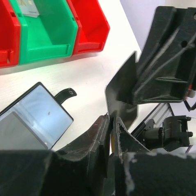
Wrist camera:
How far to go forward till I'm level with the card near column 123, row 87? 25 millimeters
